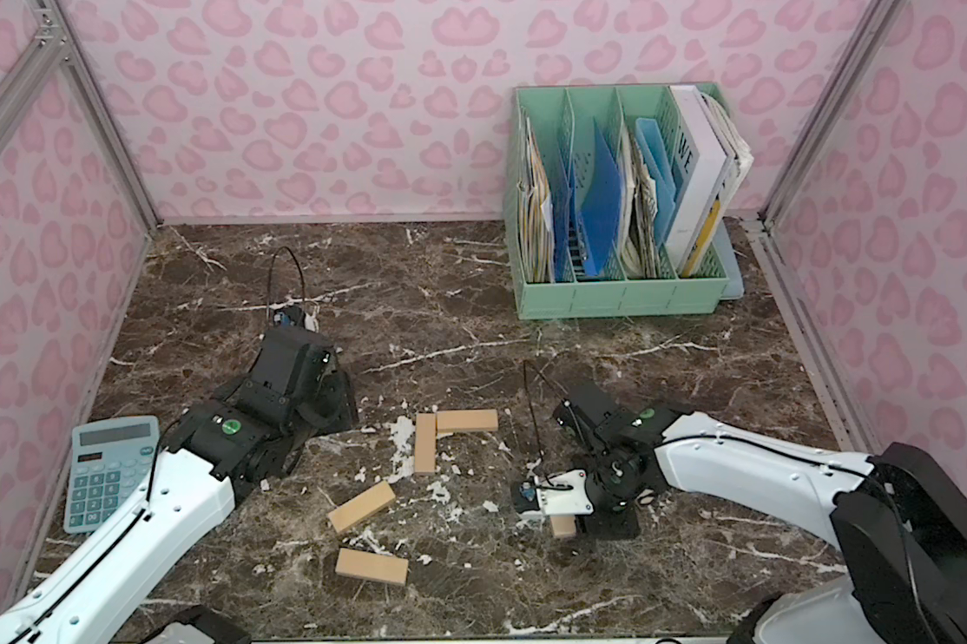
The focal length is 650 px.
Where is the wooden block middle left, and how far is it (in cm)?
(354, 510), 87.9 cm
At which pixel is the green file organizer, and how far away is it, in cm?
(615, 198), 98.7 cm
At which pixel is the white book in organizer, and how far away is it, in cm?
(692, 232), 106.0 cm
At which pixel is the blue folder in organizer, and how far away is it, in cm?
(601, 258), 111.2 cm
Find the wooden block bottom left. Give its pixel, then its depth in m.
(368, 564), 0.830 m
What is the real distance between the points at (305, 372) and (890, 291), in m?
0.891
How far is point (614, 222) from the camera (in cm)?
102.2
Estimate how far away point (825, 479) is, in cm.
49.1
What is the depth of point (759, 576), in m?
0.828
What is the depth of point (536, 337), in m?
1.064
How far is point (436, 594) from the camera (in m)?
0.818
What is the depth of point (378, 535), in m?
0.868
